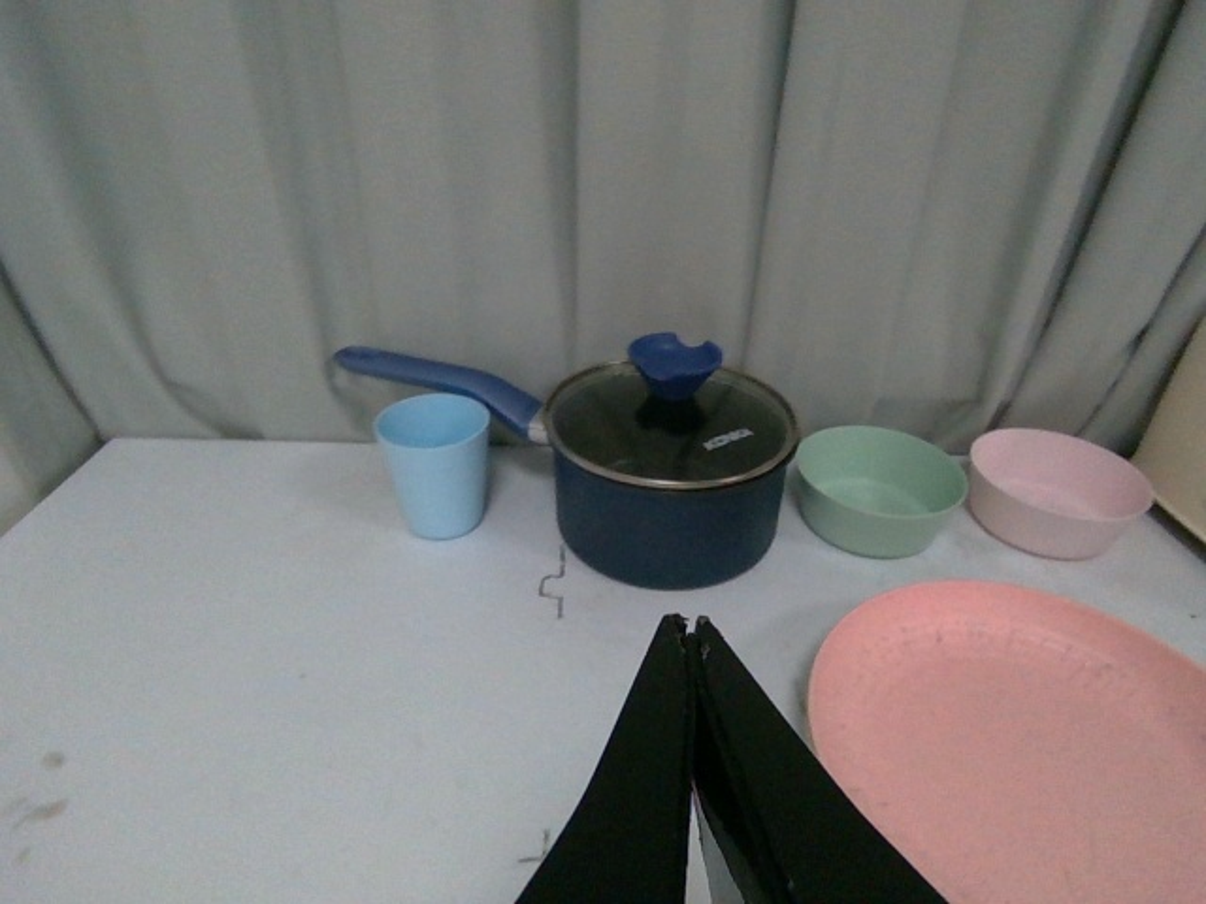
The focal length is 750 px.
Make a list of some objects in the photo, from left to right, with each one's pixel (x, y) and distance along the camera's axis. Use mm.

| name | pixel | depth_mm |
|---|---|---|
| light blue cup | [434, 447] | 545 |
| dark blue saucepan | [696, 577] | 485 |
| green bowl | [869, 490] | 585 |
| gray curtain | [948, 223] | 512 |
| pink plate | [1012, 742] | 387 |
| pink bowl | [1041, 492] | 588 |

